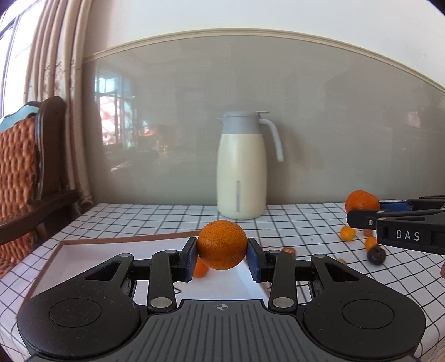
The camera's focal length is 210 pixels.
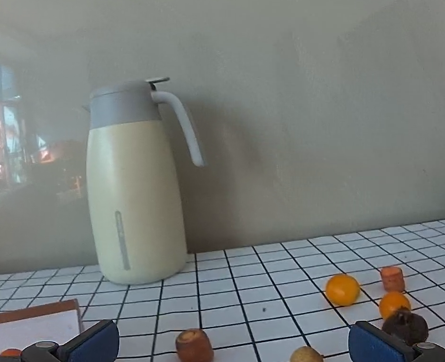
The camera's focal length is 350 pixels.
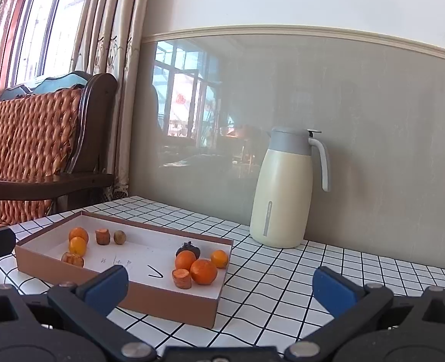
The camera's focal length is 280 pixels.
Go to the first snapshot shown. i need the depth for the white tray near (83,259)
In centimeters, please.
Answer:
Estimated at 32.4 cm.
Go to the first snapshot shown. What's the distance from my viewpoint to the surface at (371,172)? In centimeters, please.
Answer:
61.5 cm.
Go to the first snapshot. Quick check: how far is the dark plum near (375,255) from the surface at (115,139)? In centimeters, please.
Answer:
Close to 78.8 cm.
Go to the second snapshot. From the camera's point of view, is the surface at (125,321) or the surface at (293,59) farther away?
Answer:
The surface at (293,59) is more distant.
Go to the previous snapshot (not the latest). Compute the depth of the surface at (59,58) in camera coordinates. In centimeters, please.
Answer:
Depth: 55.3 cm.
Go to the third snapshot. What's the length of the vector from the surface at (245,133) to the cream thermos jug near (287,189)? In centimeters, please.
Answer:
Straight line: 24.7 cm.
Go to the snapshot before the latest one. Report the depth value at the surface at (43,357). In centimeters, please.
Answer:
The camera is 7.9 cm from the surface at (43,357).
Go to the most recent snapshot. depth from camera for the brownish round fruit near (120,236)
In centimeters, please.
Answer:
Looks like 52.4 cm.
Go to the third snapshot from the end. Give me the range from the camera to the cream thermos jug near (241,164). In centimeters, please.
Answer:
It's about 49.3 cm away.
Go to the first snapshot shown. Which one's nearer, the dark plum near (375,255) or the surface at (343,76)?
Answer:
I'd say the dark plum near (375,255).
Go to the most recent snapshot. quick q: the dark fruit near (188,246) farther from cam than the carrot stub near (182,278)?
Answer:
Yes
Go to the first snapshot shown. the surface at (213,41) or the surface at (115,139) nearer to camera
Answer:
the surface at (213,41)
